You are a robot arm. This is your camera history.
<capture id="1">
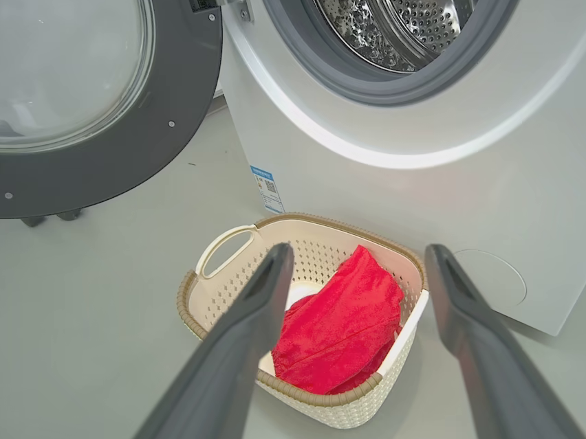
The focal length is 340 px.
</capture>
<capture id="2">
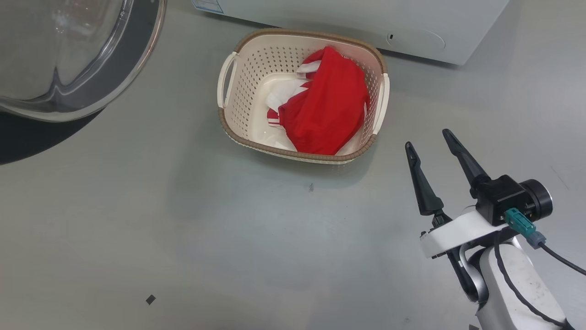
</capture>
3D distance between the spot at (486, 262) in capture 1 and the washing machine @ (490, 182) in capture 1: 12.3 cm
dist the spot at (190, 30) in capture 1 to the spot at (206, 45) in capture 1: 2.5 cm
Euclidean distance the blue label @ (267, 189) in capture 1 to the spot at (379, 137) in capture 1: 30.5 cm
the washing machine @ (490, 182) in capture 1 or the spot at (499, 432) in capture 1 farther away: the washing machine @ (490, 182) in capture 1
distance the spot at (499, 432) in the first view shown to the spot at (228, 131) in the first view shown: 127.6 cm
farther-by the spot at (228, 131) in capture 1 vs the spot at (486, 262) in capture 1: 84.3 cm
